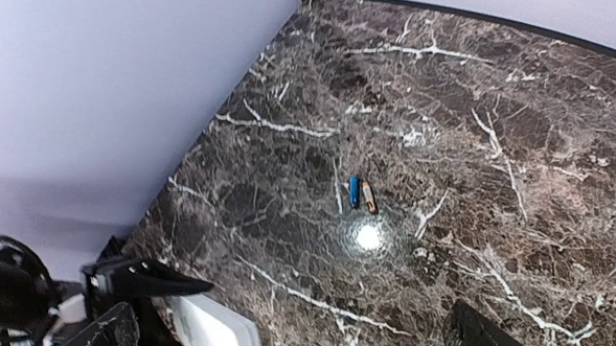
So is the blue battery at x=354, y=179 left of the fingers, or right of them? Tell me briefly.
Should be right.
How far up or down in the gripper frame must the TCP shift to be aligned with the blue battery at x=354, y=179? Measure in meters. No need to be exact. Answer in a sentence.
Go 0.16 m down.
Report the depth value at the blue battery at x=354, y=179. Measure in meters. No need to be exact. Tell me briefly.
About 0.48 m.
